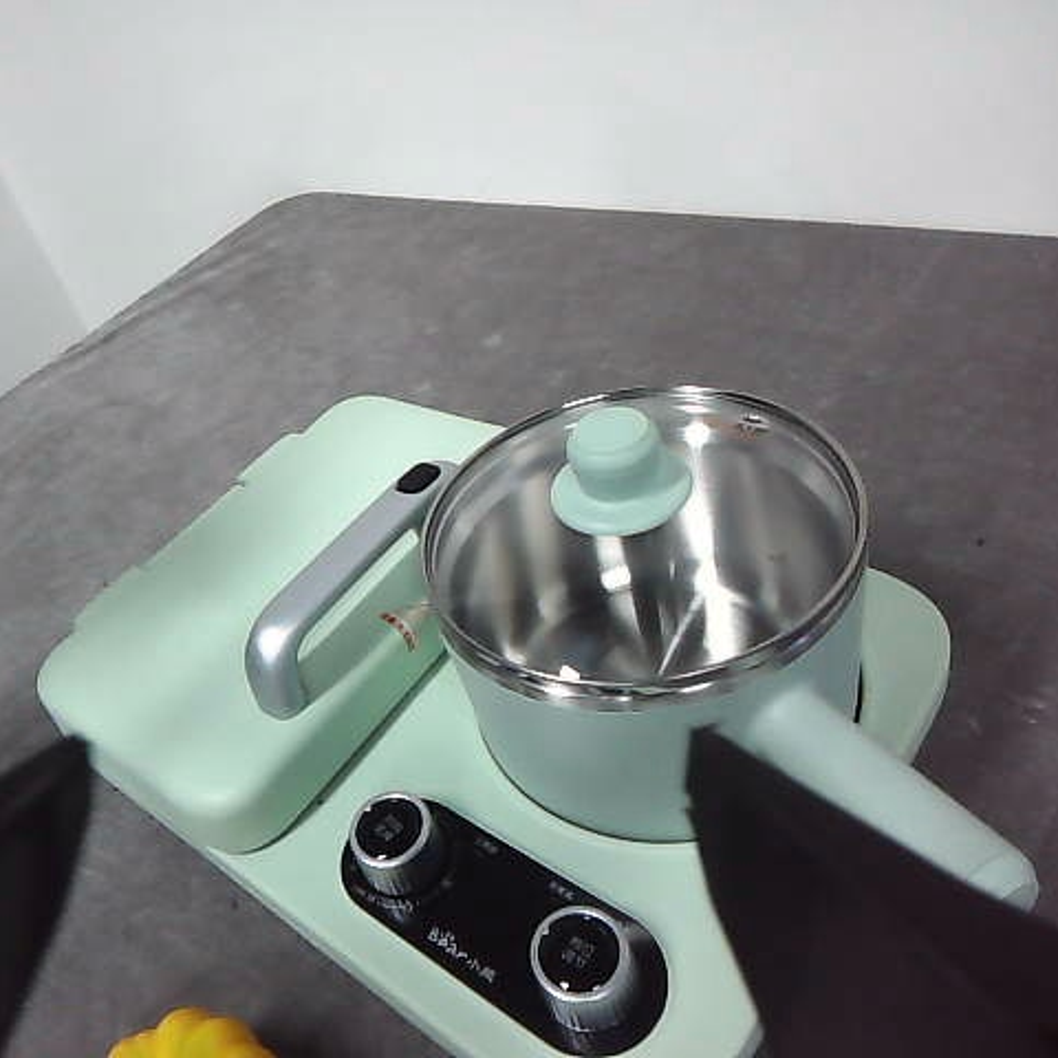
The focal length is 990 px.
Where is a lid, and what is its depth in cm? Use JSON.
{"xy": [640, 545], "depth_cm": 34.7}
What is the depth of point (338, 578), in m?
0.42
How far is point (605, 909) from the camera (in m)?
0.35
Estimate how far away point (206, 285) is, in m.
0.99
